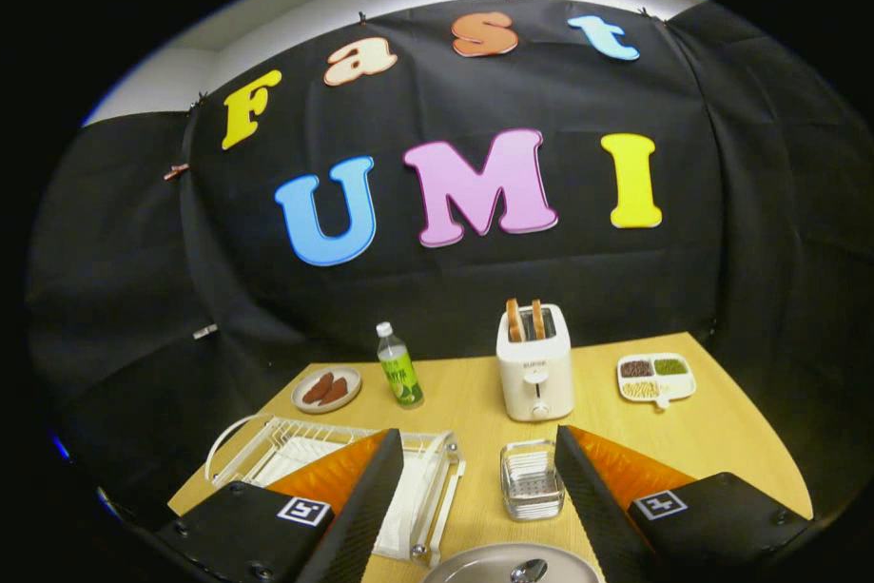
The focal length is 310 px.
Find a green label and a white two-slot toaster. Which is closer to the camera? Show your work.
Green label: pixel (398, 367), depth ≈ 57.1 cm
White two-slot toaster: pixel (534, 359), depth ≈ 46.5 cm
Compare the depths: 46.5 < 57.1
Answer: white two-slot toaster
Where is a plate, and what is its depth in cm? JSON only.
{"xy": [343, 372], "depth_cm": 75.5}
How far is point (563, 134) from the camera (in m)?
0.637
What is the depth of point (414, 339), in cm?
85.8
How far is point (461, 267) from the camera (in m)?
0.780
